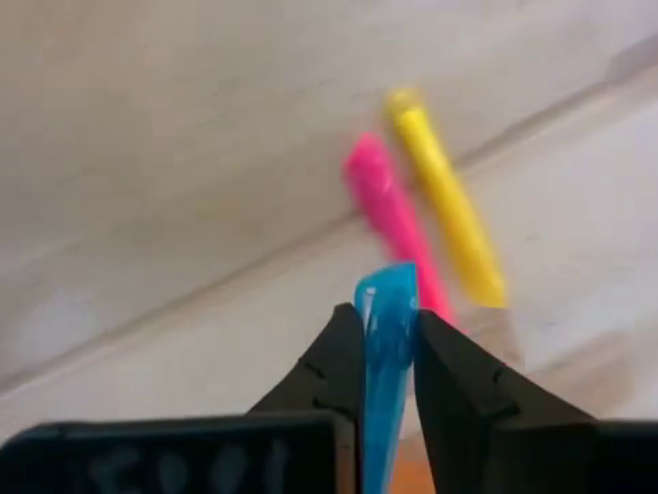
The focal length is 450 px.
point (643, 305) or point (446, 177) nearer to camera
point (446, 177)

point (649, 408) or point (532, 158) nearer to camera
point (532, 158)

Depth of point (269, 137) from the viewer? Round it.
14 centimetres

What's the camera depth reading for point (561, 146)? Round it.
16 centimetres

